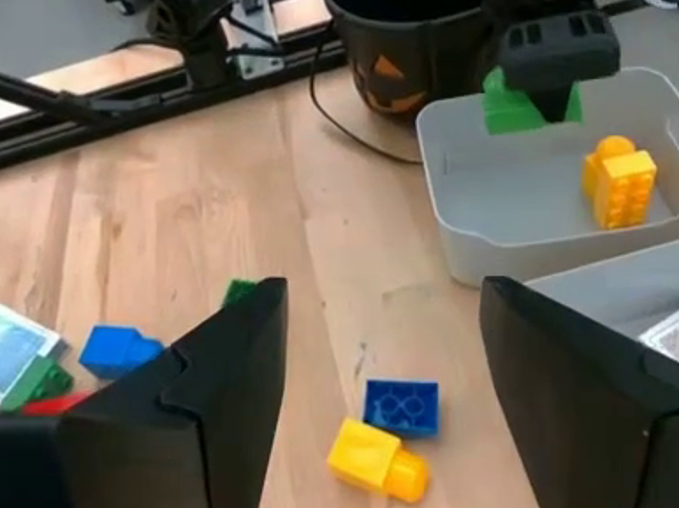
Q: Which direction word would mislead someone about where the blue block at (401, 401) is relative to the green block at (41, 384), right or left?
A: left
Q: If you ran np.flipud on the photo, which side would the green block at (41, 384) appear on, left or right?
A: left
